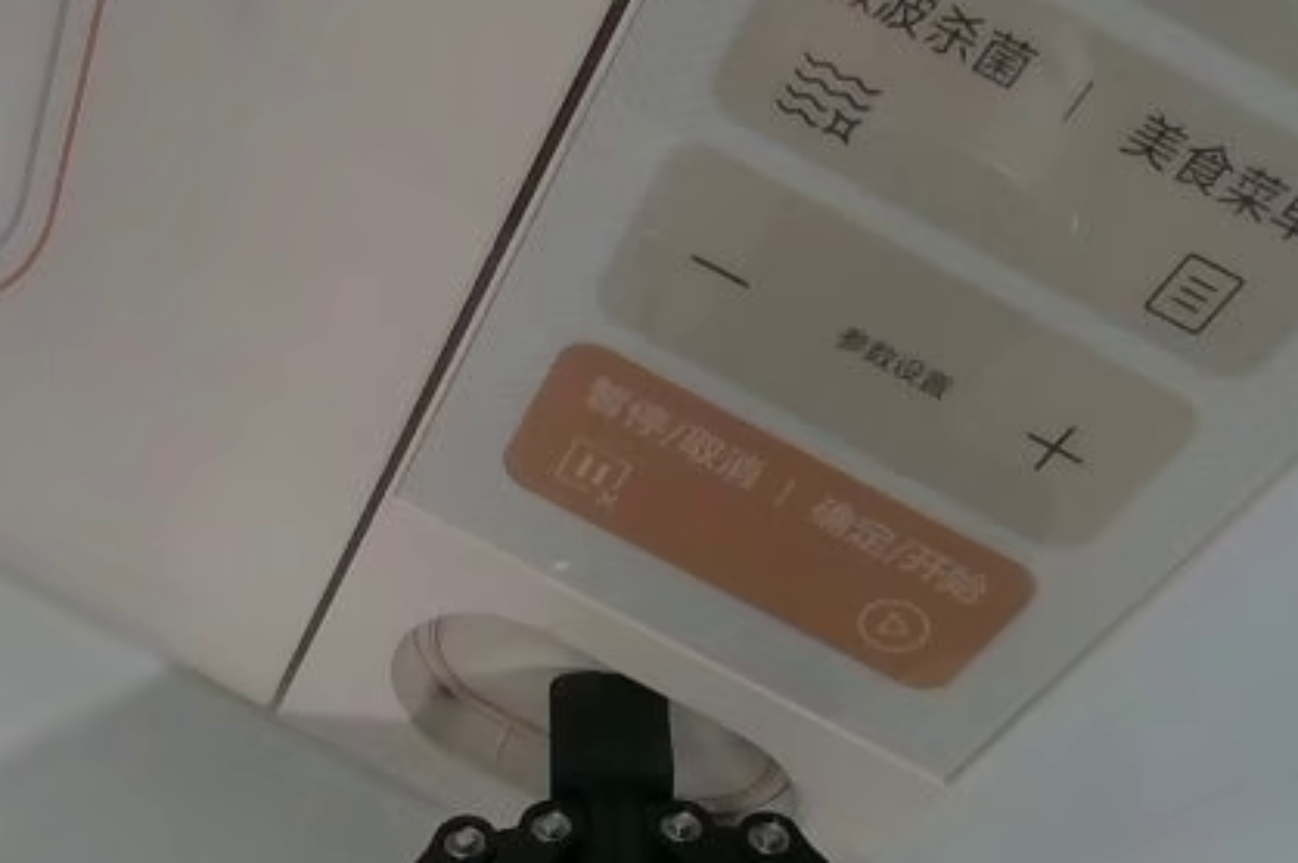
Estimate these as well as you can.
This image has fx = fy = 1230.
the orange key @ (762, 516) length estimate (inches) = 2.3
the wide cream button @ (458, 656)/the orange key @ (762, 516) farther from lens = wide cream button
